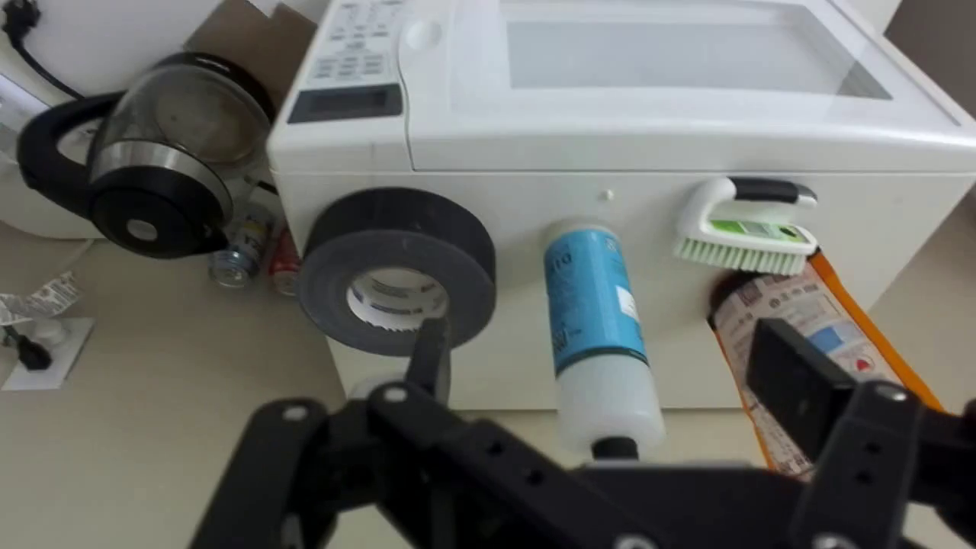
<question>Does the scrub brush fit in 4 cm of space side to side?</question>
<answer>No</answer>
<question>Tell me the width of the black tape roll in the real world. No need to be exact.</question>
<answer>It's about 14 cm across.</answer>
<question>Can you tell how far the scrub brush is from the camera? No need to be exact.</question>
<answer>Somewhere near 41 cm.</answer>
